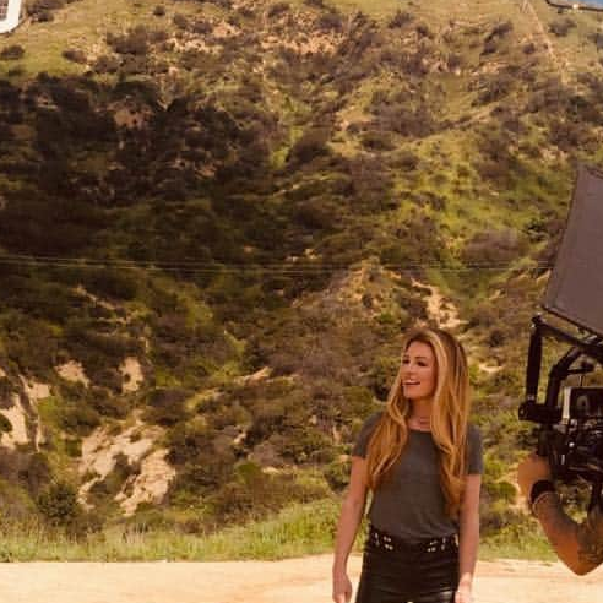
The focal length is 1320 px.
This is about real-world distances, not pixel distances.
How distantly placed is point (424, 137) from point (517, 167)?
540 centimetres

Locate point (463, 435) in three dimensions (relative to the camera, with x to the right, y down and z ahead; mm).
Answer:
(652, 540, 5385)

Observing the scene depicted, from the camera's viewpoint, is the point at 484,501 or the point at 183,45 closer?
the point at 484,501

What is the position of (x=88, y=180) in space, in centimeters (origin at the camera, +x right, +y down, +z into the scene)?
(-910, -517, 5588)

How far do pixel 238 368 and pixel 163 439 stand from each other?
19.1ft

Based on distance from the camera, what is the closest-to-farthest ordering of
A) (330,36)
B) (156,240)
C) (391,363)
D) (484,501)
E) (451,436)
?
(451,436), (484,501), (391,363), (156,240), (330,36)

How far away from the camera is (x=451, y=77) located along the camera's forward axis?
2773 inches

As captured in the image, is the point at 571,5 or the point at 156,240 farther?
the point at 156,240

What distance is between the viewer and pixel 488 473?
3169 centimetres

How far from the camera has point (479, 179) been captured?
57495 millimetres

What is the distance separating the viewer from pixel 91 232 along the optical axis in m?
52.1

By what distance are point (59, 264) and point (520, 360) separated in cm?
1776

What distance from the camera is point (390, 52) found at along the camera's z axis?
71891 millimetres

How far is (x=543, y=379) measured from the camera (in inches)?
1426

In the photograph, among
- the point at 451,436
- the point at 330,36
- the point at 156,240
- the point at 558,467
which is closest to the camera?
the point at 558,467

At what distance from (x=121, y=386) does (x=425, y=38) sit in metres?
36.6

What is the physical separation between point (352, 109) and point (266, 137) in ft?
17.3

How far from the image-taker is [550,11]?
76.8m

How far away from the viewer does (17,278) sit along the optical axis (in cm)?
4794

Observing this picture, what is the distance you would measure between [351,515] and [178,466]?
34214 millimetres

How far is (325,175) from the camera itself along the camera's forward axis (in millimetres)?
58355

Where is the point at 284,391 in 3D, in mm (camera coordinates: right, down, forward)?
(-550, 2911, 42870)

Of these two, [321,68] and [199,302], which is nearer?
[199,302]
